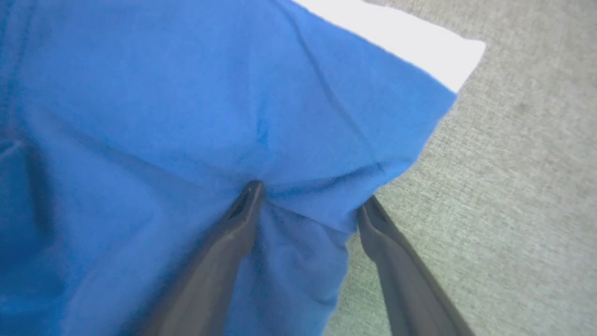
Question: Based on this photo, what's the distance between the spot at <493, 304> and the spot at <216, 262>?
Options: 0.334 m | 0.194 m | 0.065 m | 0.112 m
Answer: 0.112 m

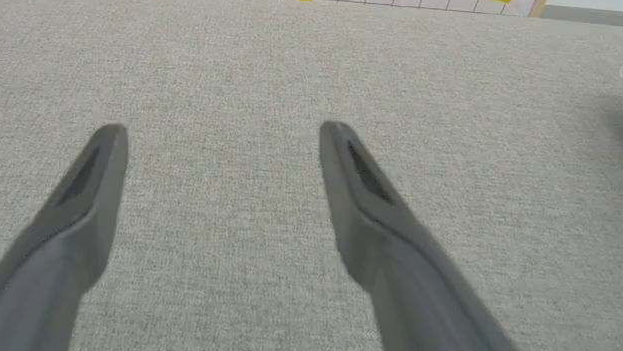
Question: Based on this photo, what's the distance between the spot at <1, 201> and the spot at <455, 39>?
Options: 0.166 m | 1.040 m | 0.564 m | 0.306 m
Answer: 0.306 m

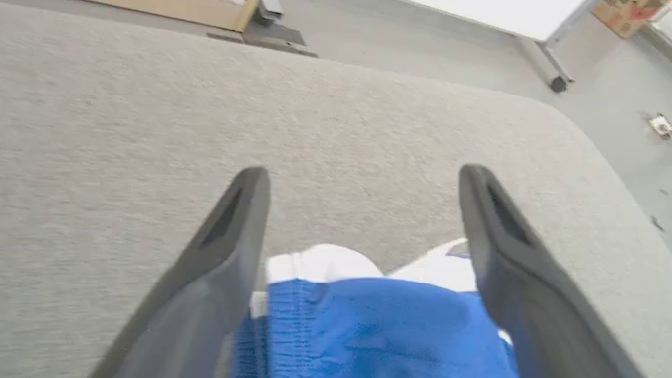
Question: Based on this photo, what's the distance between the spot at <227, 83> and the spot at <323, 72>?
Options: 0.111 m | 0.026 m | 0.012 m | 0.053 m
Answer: 0.111 m

